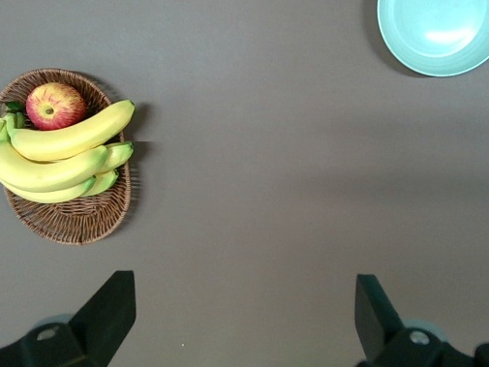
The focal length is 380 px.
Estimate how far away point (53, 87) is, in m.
0.524
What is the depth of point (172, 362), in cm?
67.7
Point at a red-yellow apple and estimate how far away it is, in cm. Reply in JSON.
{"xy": [54, 106], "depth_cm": 52.2}
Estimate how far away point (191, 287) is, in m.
0.647
